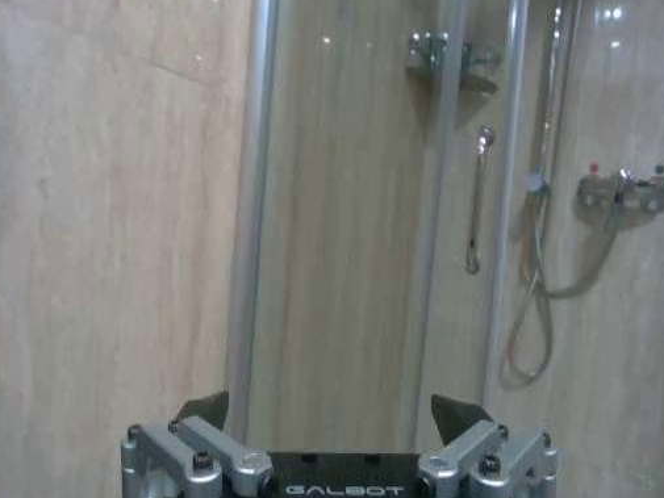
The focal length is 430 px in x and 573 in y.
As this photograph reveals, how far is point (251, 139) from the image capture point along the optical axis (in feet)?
2.54

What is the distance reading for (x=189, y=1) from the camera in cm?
67.7

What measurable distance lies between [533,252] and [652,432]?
43.2cm

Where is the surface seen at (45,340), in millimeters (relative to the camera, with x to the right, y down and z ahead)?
(-370, 89, 534)

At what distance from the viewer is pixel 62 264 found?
1.788ft

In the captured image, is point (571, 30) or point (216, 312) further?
point (571, 30)

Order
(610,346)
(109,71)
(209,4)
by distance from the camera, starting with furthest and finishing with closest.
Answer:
(610,346)
(209,4)
(109,71)

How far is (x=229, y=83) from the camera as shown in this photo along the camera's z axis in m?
0.75

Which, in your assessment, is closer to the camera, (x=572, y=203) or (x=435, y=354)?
(x=435, y=354)

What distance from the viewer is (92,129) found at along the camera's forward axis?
56.6 centimetres

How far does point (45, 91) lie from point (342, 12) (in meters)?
0.44

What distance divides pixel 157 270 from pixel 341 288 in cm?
28.7

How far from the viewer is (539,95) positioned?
127.8cm

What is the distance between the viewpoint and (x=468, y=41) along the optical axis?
604 millimetres

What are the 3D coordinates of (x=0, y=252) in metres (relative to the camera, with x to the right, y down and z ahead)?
(-0.393, 0.003, 0.489)

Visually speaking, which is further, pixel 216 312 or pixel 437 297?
pixel 216 312

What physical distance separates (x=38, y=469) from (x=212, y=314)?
30.5cm

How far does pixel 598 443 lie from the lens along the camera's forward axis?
1147 millimetres

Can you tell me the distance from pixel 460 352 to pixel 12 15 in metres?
0.65

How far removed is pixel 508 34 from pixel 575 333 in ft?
2.72

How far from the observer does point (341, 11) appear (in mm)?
707

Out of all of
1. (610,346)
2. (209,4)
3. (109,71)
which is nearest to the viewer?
(109,71)

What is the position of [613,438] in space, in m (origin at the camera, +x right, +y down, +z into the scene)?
(0.728, 0.368, 1.131)
